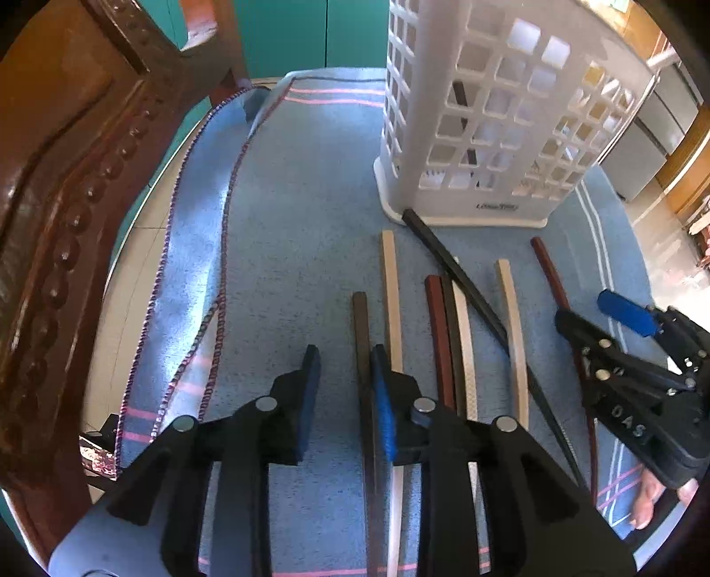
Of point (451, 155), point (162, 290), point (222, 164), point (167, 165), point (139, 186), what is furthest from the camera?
point (167, 165)

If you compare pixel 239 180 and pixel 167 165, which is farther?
pixel 167 165

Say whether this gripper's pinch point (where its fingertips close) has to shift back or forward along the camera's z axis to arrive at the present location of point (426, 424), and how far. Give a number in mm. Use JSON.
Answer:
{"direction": "back", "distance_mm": 59}

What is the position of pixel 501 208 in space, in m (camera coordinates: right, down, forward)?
(0.102, -0.050, 0.150)

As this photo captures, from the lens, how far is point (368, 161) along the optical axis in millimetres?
175

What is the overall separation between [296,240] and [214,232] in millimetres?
51

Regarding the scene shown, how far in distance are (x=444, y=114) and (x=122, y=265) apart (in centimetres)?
87.3

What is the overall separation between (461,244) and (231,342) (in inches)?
5.53

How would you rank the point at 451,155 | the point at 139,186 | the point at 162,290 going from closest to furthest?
the point at 139,186, the point at 451,155, the point at 162,290

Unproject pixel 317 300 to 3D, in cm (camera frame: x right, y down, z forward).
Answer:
(-1.3, 0.7, 13.5)

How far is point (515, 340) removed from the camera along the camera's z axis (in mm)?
119

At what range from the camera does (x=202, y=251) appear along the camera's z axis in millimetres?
144

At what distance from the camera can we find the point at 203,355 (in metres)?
0.114

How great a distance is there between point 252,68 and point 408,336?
51.65 inches

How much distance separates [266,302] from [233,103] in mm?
176

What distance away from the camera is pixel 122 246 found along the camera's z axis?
62.4 cm

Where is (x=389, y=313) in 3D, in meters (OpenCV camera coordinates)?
(0.023, 0.013, 0.134)

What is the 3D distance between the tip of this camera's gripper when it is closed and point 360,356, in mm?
10

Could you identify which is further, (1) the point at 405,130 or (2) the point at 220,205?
(2) the point at 220,205

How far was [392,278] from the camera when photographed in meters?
0.142

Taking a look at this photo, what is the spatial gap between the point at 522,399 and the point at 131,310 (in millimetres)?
815

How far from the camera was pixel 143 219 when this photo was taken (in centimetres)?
67.3

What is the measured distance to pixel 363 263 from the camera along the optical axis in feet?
0.478

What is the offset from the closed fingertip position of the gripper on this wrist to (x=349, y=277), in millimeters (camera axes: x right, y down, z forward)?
(3, -39, 11)

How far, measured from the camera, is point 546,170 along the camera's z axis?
0.375 feet

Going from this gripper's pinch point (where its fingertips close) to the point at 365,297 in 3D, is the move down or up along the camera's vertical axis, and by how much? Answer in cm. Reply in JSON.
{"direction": "up", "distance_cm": 2.9}

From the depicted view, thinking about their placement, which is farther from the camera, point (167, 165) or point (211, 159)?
point (167, 165)
